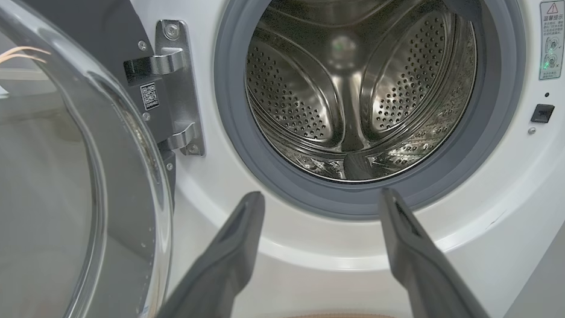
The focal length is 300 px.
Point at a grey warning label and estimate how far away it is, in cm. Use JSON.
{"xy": [551, 7], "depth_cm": 27.1}
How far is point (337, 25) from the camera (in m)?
0.553
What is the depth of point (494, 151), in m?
0.351
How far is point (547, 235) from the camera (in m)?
0.400
